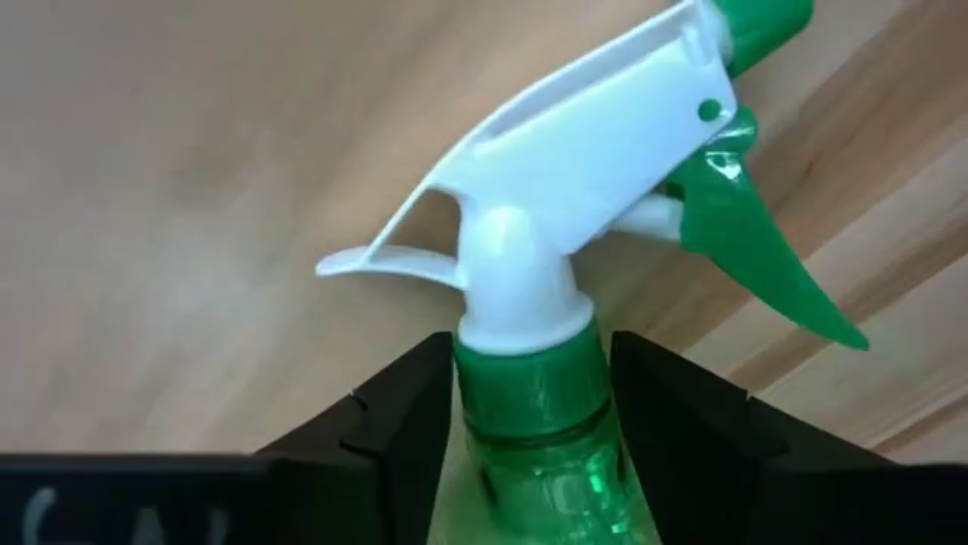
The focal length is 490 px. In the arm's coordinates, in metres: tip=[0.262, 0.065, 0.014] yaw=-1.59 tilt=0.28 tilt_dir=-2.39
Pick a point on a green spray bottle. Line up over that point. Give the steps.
Green spray bottle: at (567, 327)
Going straight down, the gripper lands at: (532, 362)
Offset right in the image ≈ 0.003 m
Offset up in the image ≈ 0.018 m
Image right, in the arm's axes = (cos(yaw), sin(yaw)) = (cos(-1.59), sin(-1.59)) = (-0.019, -1.000)
Image up, in the arm's axes = (-sin(yaw), cos(yaw)) = (1.000, -0.019)
Move = offset right × image right + offset up × image up = 0.003 × (-0.019, -1.000) + 0.018 × (1.000, -0.019) = (0.018, -0.003) m
Target = tip + move = (0.262, 0.065) + (0.018, -0.003) = (0.280, 0.062) m
Distance to move = √(0.018² + (-0.003)²) = 0.018 m
Lined up before the move (within 0.02 m)? 0.018 < 0.02, so yes
